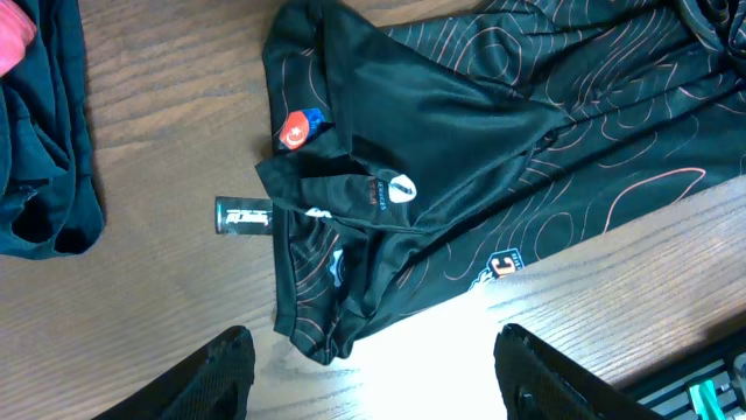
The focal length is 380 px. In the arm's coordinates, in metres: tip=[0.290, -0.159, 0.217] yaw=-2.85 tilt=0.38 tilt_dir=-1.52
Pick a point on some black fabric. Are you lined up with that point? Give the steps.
Black fabric: at (550, 110)
Spot straight below the gripper: (349, 229)
Gap right in the image ~ 0.157 m
Gap up in the image ~ 0.096 m
Image right, in the arm's axes = (cos(yaw), sin(yaw)) = (cos(-2.85), sin(-2.85)) = (-0.958, -0.287)
Image up, in the arm's axes = (-sin(yaw), cos(yaw)) = (0.287, -0.958)
Move = gap right * image right + gap up * image up = 0.157 * (-0.958, -0.287) + 0.096 * (0.287, -0.958) = (-0.123, -0.137) m
Target = tip + move = (0.290, -0.159) + (-0.123, -0.137) = (0.167, -0.296) m
Length of the move = sqrt((-0.123)**2 + (-0.137)**2) = 0.184 m
Lined up (within 0.02 m)? 0.184 >= 0.02, so no
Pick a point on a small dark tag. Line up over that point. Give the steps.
Small dark tag: at (241, 214)
Spot straight below the gripper: (349, 229)
Gap right in the image ~ -0.089 m
Gap up in the image ~ 0.010 m
Image right, in the arm's axes = (cos(yaw), sin(yaw)) = (cos(-2.85), sin(-2.85)) = (-0.958, -0.287)
Image up, in the arm's axes = (-sin(yaw), cos(yaw)) = (0.287, -0.958)
Move = gap right * image right + gap up * image up = -0.089 * (-0.958, -0.287) + 0.010 * (0.287, -0.958) = (0.088, 0.016) m
Target = tip + move = (0.290, -0.159) + (0.088, 0.016) = (0.378, -0.143) m
Length of the move = sqrt(0.088**2 + 0.016**2) = 0.089 m
Lined up already (within 0.02 m)? 0.089 >= 0.02, so no
